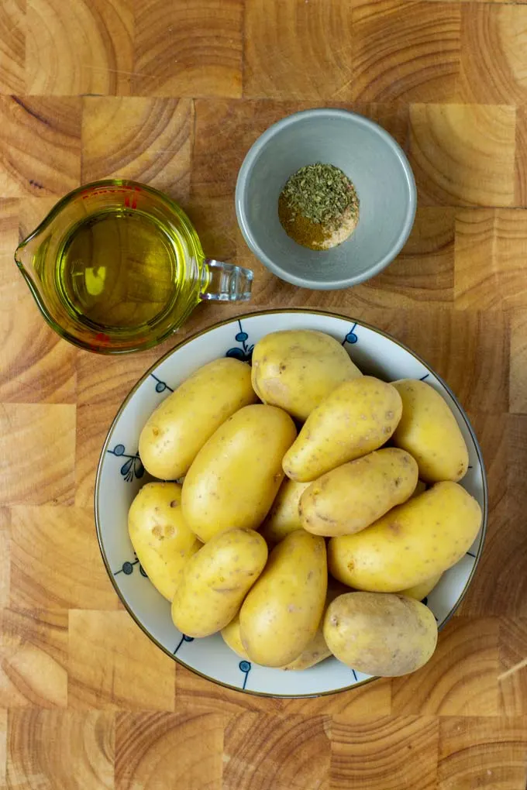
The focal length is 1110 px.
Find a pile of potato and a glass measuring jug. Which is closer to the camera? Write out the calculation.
Pile of potato: pixel (304, 508), depth ≈ 57.0 cm
Glass measuring jug: pixel (122, 267), depth ≈ 67.7 cm
Depths: 57.0 < 67.7
Closer: pile of potato
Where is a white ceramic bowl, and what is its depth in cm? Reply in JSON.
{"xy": [132, 477], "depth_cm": 63.6}
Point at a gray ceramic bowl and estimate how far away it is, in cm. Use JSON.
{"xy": [368, 180], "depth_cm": 67.8}
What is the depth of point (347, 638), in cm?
56.6
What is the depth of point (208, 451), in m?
0.591
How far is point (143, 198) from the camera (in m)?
0.670
